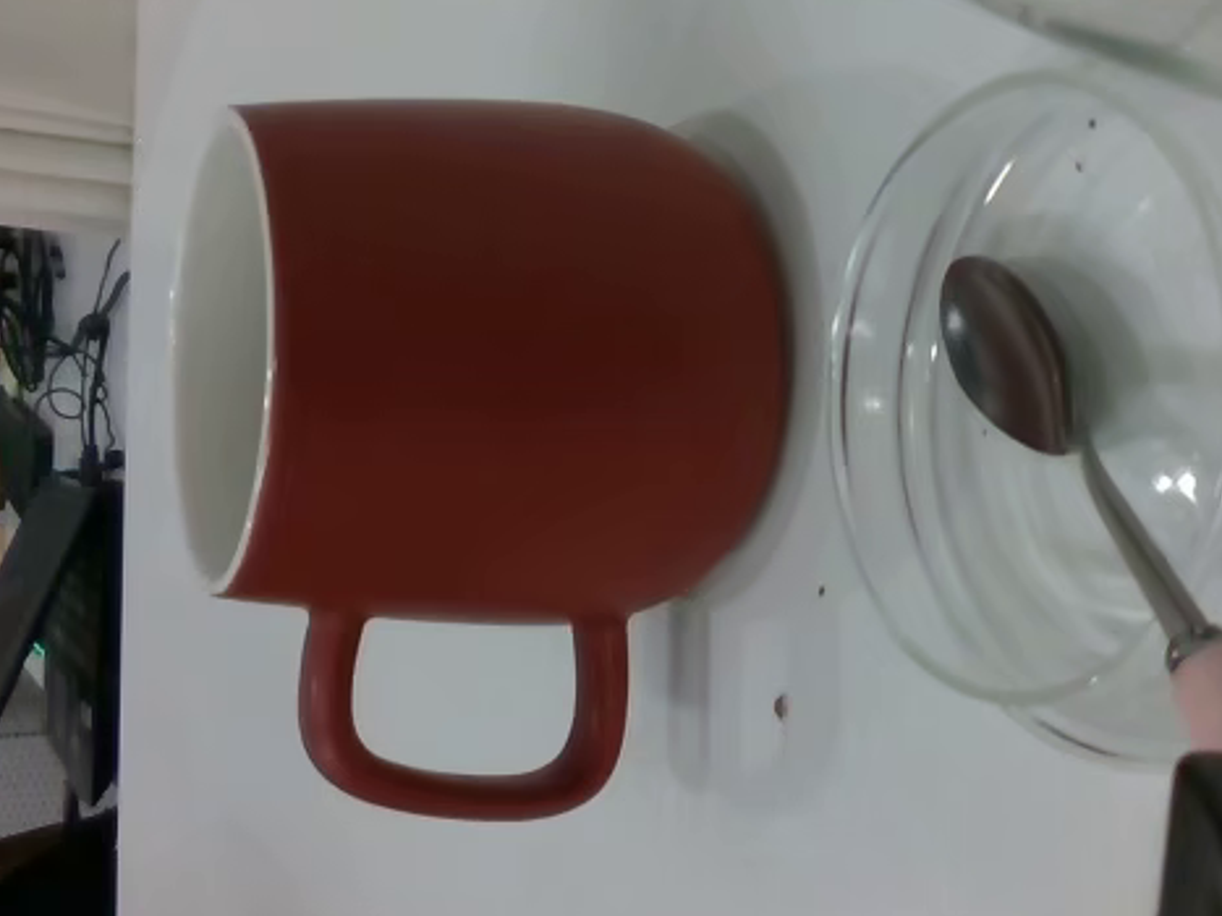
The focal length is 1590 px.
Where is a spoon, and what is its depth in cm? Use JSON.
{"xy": [1006, 352], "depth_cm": 20.9}
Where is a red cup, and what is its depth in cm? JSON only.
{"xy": [482, 344], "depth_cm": 24.0}
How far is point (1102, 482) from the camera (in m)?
0.205
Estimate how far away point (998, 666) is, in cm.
22.6
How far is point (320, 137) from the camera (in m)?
0.247
